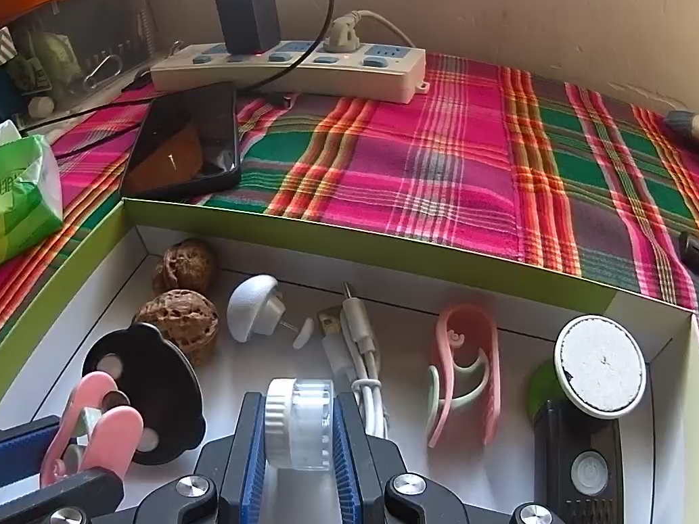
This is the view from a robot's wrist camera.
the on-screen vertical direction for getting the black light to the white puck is up
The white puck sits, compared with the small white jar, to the right in the photo.
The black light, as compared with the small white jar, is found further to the right in the image.
